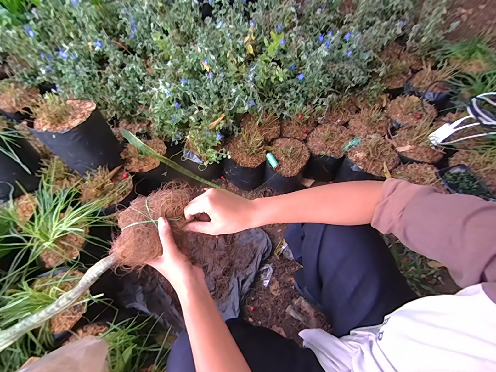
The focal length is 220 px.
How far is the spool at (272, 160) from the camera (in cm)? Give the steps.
Edges: (266, 153), (276, 168)
Real span ≈ 5.8 cm
Apparent span = √((276 − 266)² + (168 − 153)²) = 18 px
Distance = focal length × real span / apparent span = 220 × 5.8 / 18 = 70.9 cm
